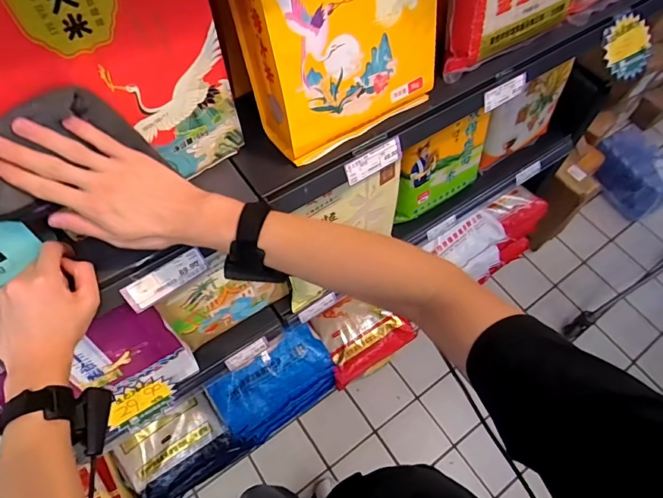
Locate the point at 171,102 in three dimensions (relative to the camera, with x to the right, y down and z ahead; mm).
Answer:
(-177, -162, 476)

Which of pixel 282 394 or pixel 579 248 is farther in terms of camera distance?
pixel 579 248

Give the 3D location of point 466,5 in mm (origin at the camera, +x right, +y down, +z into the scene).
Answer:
(190, -343, 605)

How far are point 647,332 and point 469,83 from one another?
1.847 m

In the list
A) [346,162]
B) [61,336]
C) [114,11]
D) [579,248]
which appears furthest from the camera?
[579,248]

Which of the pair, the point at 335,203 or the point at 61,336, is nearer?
the point at 61,336

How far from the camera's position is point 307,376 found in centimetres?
102.3

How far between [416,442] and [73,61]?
5.051ft

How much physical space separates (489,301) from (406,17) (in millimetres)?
378

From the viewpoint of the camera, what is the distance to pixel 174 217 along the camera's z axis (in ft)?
1.378

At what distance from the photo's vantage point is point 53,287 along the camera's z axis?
16.99 inches

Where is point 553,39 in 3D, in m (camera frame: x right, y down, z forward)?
(0.381, -0.360, 0.734)

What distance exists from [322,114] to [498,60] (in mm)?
337

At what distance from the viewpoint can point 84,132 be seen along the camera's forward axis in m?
0.411

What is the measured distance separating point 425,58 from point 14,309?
579 millimetres

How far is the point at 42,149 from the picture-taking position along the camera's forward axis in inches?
15.45

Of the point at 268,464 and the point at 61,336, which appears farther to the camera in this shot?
the point at 268,464

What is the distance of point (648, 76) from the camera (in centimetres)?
191.9

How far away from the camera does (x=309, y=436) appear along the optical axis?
1560 millimetres

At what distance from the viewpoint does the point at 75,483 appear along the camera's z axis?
358mm

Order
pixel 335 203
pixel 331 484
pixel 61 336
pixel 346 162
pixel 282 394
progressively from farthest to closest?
1. pixel 331 484
2. pixel 282 394
3. pixel 335 203
4. pixel 346 162
5. pixel 61 336

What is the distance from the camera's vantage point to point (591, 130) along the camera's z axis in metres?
1.990

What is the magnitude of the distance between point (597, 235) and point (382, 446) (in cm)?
156.1
